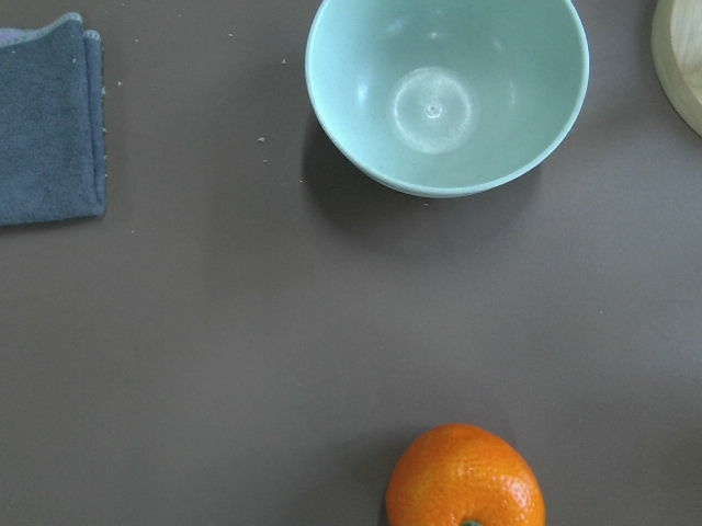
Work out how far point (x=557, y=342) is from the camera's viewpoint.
27.6 centimetres
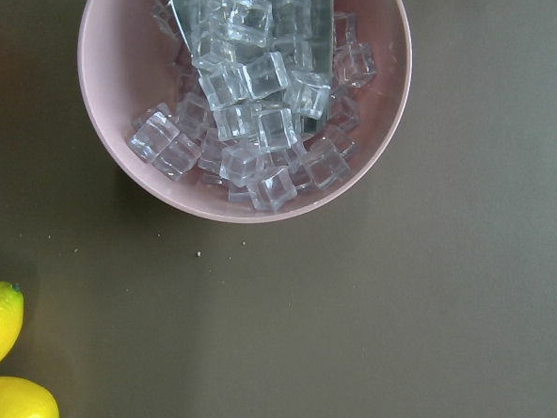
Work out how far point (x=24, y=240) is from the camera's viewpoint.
35.2 centimetres
